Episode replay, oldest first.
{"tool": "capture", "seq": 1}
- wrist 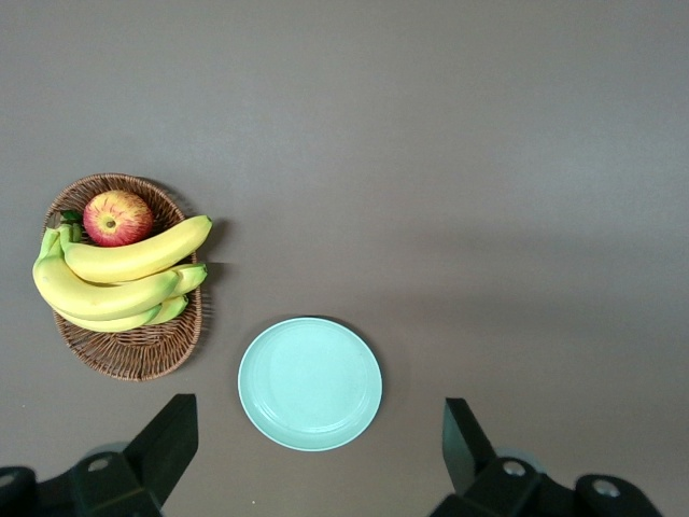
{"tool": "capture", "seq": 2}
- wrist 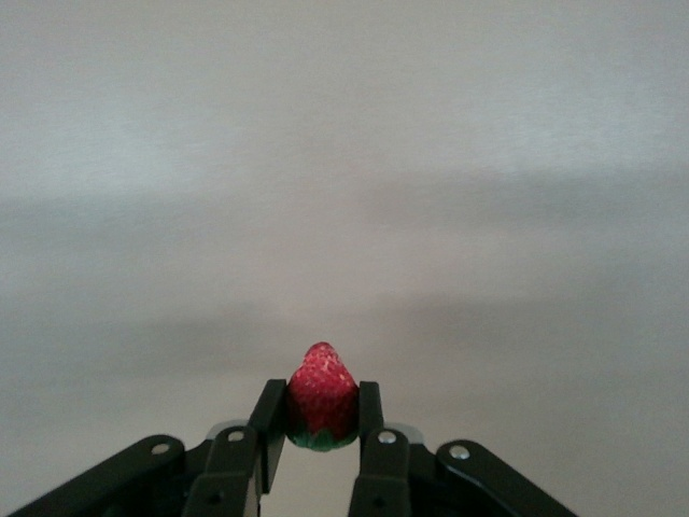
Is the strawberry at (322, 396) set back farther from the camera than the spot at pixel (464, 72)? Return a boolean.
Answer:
false
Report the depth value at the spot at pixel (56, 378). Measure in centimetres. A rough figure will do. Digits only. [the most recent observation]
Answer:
27
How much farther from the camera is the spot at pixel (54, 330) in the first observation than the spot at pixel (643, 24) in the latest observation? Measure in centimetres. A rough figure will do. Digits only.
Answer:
36
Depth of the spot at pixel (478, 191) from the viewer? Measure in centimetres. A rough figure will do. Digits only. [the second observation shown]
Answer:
25
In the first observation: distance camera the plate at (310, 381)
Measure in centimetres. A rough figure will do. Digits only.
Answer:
59
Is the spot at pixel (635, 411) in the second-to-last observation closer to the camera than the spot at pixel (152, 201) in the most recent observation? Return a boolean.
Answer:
false
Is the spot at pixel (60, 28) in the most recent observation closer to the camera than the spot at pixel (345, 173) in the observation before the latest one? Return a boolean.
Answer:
true
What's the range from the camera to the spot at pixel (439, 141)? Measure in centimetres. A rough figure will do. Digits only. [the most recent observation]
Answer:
25
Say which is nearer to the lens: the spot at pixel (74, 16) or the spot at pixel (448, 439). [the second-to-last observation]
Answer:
spot at pixel (448, 439)
